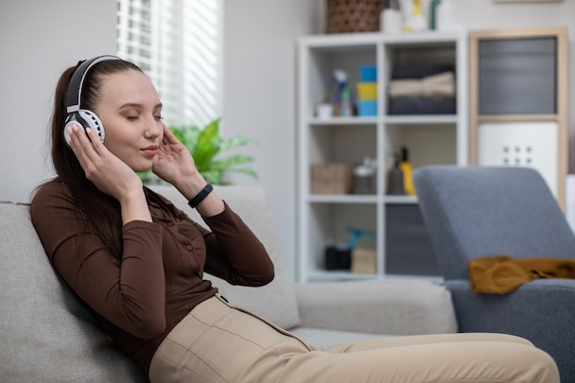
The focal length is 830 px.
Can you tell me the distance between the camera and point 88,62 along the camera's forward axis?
157 cm

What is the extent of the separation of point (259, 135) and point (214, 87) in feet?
1.42

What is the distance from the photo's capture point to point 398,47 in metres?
4.62

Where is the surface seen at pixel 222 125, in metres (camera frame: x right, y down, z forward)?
(-0.28, -0.29, 3.56)

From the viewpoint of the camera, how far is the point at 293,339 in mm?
1561

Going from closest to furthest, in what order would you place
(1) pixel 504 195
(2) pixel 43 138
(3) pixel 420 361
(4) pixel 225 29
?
(3) pixel 420 361
(2) pixel 43 138
(1) pixel 504 195
(4) pixel 225 29

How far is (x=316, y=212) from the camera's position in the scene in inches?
179

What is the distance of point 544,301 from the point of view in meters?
2.23

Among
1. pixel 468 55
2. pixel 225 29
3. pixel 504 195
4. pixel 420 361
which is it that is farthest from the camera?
pixel 468 55

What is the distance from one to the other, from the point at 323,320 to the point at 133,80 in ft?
3.53

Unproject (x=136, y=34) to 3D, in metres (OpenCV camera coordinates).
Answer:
(-0.59, -0.61, 3.22)

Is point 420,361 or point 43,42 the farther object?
point 43,42

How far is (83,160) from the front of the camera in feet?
4.95

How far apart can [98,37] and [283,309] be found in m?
0.95

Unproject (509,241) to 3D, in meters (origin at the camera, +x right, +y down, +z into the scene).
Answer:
(0.72, 0.16, 2.69)

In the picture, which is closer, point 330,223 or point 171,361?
point 171,361

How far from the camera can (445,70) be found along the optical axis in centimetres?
429

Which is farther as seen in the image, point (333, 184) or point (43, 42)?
point (333, 184)

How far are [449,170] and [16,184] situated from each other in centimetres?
139

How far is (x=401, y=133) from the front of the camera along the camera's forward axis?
472 cm

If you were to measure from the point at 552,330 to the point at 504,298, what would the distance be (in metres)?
0.18

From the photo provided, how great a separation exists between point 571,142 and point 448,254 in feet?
7.20

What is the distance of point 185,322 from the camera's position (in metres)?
1.54
